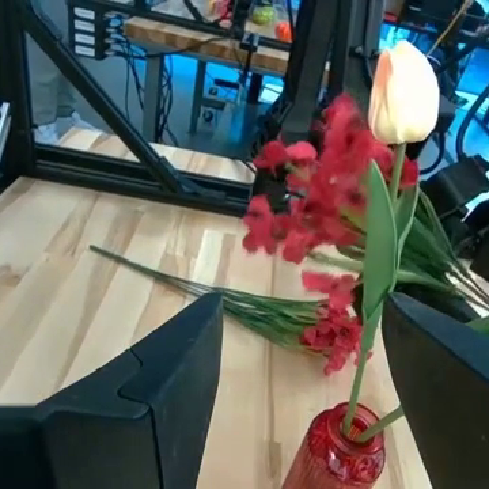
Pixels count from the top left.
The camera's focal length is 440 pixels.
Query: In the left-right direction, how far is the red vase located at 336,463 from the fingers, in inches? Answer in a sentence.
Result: Laterally, the red vase located at 336,463 lies away from the gripper tips by 1.1 inches right.
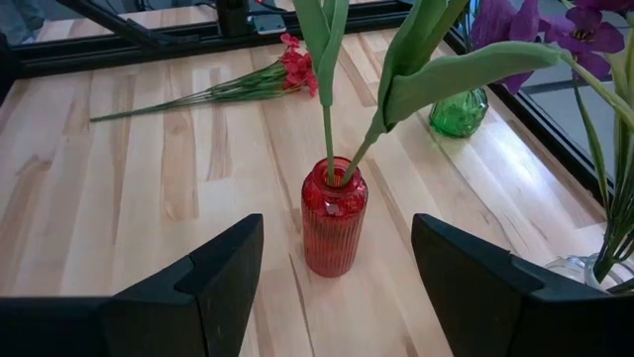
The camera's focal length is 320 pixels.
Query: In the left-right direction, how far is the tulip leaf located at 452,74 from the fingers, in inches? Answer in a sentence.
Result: Laterally, the tulip leaf located at 452,74 lies away from the gripper tips by 1.3 inches right.
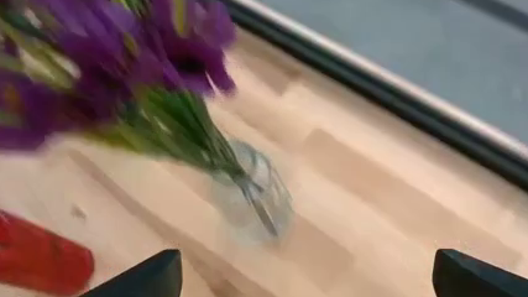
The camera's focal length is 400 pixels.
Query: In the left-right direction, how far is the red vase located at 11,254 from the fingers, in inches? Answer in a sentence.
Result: Laterally, the red vase located at 11,254 lies away from the gripper tips by 8.3 inches left.
